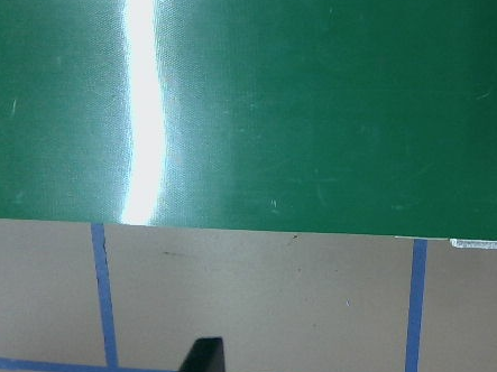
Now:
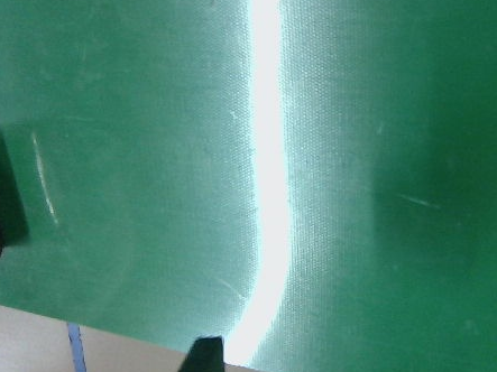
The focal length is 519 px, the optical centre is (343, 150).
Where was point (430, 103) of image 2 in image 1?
[432, 39]
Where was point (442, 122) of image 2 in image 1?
[440, 51]
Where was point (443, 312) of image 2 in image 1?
[441, 170]
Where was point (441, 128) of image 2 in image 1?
[439, 54]
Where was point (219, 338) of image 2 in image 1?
on the gripper
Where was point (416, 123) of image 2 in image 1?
[424, 52]
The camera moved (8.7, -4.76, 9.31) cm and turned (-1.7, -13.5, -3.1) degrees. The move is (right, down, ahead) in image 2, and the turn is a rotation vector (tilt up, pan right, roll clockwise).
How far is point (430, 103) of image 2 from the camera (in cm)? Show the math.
Same point in image 1: (432, 39)
Lens distortion: small
Without the rotation = (432, 39) rotated by (1.7, 13.5, 3.1) degrees = (574, 23)
Parallax in x = 574 - 430 = 144 px
Pixels from centre = 574 - 343 = 231 px
Depth = (focal length * move right - pixels from centre * move ahead) / parallax = (519 * 8.7 - 231 * 9.31) / 144 = (4515.3 - 2150.61) / 144 = 2364.69 / 144 = 16.4 cm
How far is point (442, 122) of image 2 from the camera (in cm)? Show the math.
Same point in image 1: (440, 51)
Lens distortion: small
Without the rotation = (440, 51) rotated by (1.7, 13.5, 3.1) degrees = (582, 36)
Parallax in x = 582 - 442 = 140 px
Pixels from centre = 582 - 343 = 239 px
Depth = (focal length * move right - pixels from centre * move ahead) / parallax = (519 * 8.7 - 239 * 9.31) / 140 = (4515.3 - 2225.09) / 140 = 2290.21 / 140 = 16.4 cm
